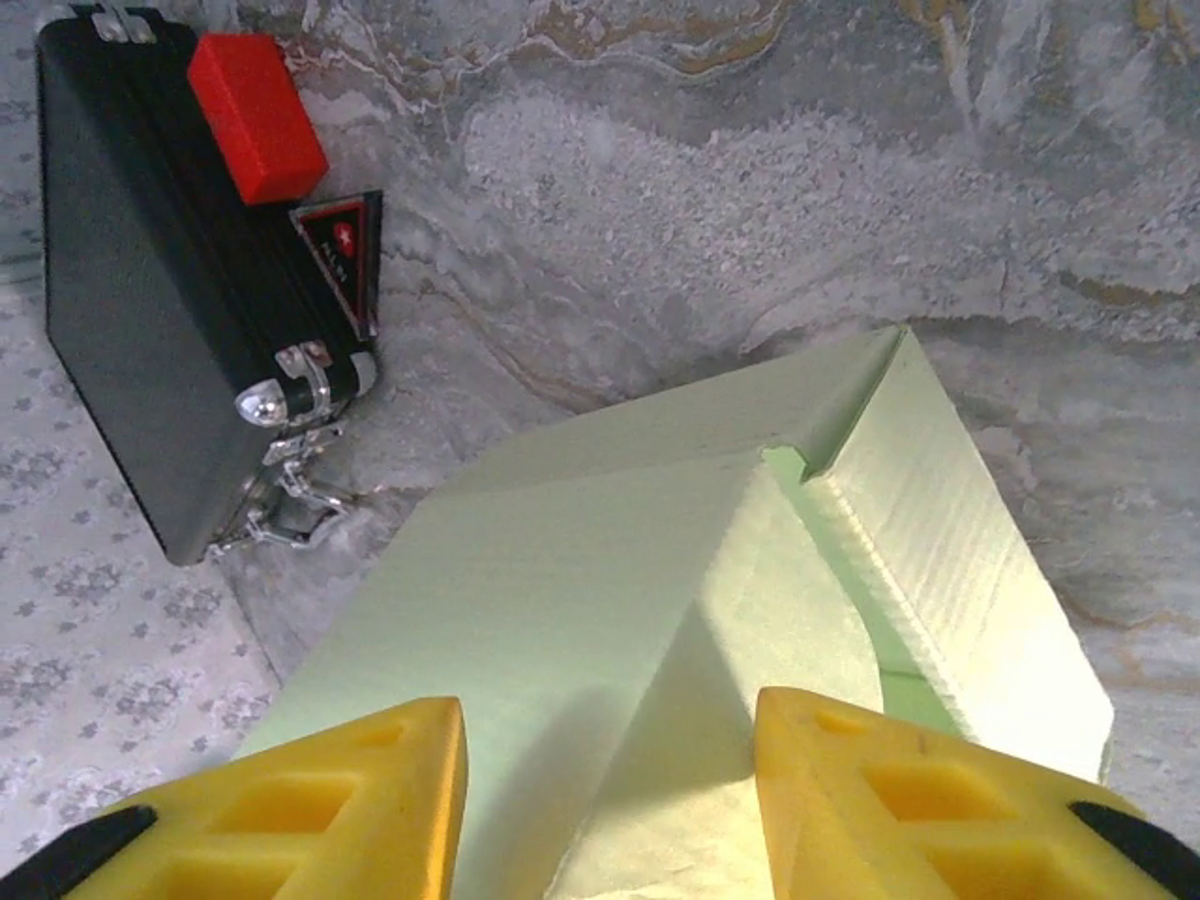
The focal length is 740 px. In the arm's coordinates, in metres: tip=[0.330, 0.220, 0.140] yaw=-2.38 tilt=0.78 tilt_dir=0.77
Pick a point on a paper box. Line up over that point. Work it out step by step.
Paper box: at (790, 520)
Going straight down, the gripper lands at: (619, 721)
Gap right in the image: about -0.002 m
Gap up in the image: about 0.010 m
Image right, in the arm's axes = (cos(yaw), sin(yaw)) = (cos(-2.38), sin(-2.38)) = (-0.724, -0.690)
Image up, in the arm's axes = (-sin(yaw), cos(yaw)) = (0.690, -0.724)
Move = gap right * image right + gap up * image up = -0.002 * (-0.724, -0.690) + 0.010 * (0.690, -0.724) = (0.008, -0.006) m
Target = tip + move = (0.330, 0.220) + (0.008, -0.006) = (0.338, 0.214) m
Distance to move = sqrt(0.008^2 + (-0.006)^2) = 0.010 m
Lined up to begin with (within 0.02 m)? 0.010 < 0.02, so yes
